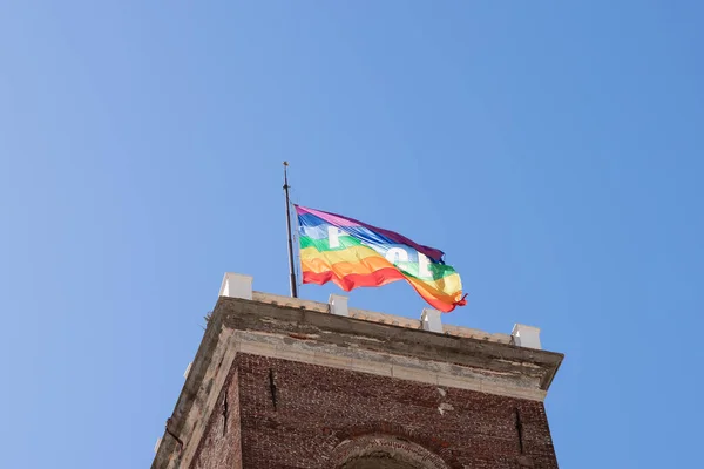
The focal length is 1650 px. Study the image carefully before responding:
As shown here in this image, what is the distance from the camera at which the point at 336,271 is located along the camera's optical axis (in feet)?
128

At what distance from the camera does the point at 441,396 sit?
1443 inches

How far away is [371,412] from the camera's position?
117 ft

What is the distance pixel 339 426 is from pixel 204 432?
3381mm

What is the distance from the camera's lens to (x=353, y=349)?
120ft

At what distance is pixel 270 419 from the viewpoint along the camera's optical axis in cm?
3453

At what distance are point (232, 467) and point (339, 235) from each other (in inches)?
315

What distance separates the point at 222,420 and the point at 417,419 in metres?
4.23

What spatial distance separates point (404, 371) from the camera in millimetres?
36750

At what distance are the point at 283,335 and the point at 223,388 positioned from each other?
1.73 m

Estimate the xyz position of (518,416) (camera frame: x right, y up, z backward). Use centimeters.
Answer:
(373, -409, -3706)

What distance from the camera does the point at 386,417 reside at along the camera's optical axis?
117ft

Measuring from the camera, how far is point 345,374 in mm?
36094

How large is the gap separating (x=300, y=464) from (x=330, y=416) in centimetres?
158

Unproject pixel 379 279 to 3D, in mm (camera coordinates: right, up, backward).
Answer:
(656, -1075, -39281)

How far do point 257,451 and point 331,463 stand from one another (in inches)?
62.5

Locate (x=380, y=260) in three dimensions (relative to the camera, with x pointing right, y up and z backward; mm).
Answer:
(691, -634, -39688)

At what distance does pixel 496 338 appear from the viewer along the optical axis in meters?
38.5
